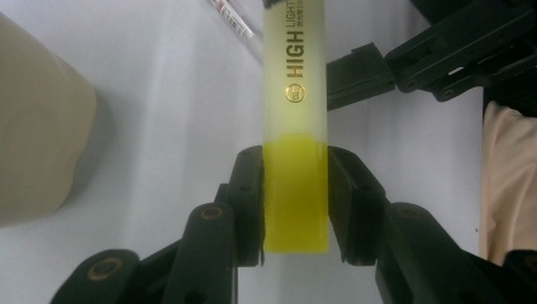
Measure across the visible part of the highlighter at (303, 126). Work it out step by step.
True size ≈ 1.9 cm
Edges: (264, 126), (326, 126)
Apparent size = 326 − 264 = 62 px
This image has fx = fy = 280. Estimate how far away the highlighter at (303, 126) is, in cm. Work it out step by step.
Distance = focal length × true size / apparent size = 280 × 1.9 / 62 = 8.6 cm
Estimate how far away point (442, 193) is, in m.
0.169
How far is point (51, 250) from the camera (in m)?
0.141
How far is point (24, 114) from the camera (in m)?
0.099
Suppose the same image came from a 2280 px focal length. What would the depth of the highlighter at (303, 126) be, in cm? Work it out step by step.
Distance = focal length × true size / apparent size = 2280 × 1.9 / 62 = 69.9 cm
